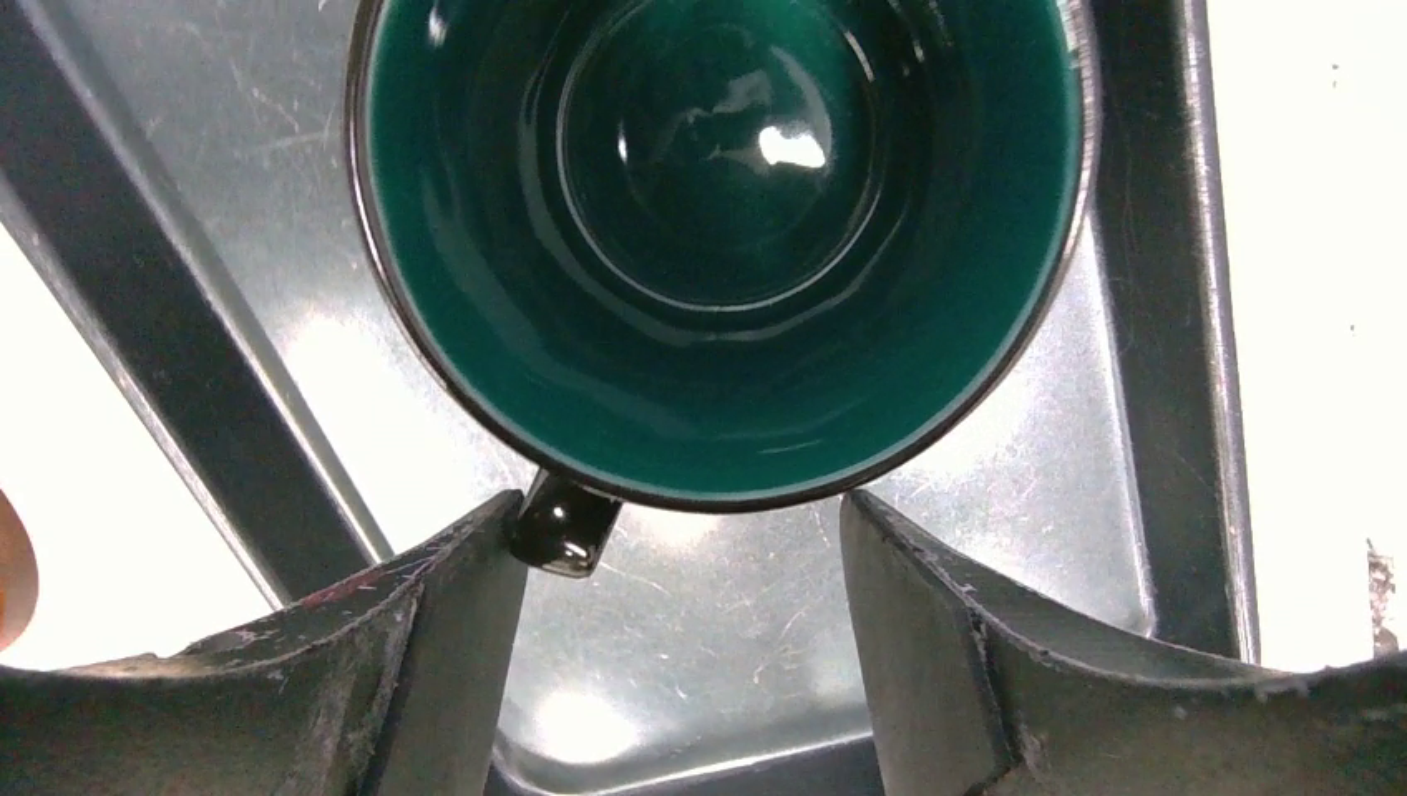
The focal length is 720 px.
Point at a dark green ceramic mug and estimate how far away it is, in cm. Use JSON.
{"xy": [720, 206], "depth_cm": 15.9}
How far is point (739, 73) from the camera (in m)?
0.150
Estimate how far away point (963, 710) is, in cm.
8.2
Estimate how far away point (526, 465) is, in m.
0.197
